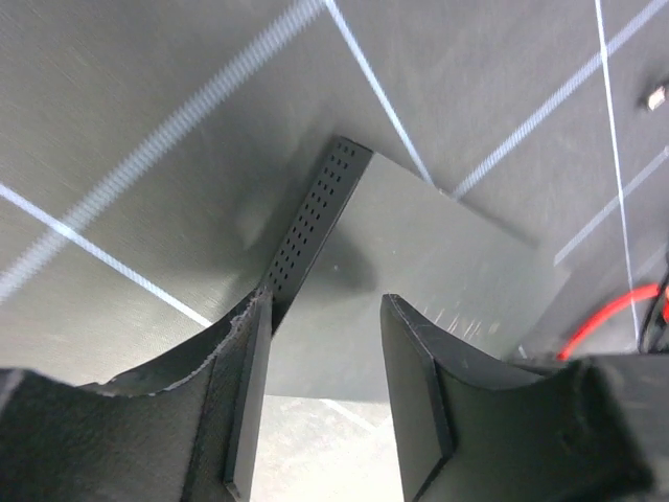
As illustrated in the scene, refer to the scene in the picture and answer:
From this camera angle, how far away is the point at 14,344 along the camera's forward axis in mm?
132

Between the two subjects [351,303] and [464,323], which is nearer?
[351,303]

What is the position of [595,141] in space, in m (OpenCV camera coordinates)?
(0.142, -0.061, 0.221)

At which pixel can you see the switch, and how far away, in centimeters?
[440, 250], 16.6 centimeters

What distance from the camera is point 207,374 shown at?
0.078m

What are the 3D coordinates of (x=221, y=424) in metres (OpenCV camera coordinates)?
(-0.024, 0.035, 0.084)

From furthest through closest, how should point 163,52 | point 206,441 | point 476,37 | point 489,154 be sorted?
1. point 489,154
2. point 476,37
3. point 163,52
4. point 206,441

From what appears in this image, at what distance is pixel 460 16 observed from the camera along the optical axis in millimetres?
151

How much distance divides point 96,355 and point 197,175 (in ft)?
0.247

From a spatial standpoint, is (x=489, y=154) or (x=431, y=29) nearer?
(x=431, y=29)

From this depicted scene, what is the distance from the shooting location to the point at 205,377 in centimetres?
7.6

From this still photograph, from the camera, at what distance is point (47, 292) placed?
129 mm

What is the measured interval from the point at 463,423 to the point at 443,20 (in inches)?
5.59

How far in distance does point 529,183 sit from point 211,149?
162mm

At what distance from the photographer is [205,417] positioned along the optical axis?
7.4 cm

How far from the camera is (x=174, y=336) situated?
0.515ft

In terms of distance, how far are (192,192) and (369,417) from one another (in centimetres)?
17.2

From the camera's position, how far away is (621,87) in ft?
0.694
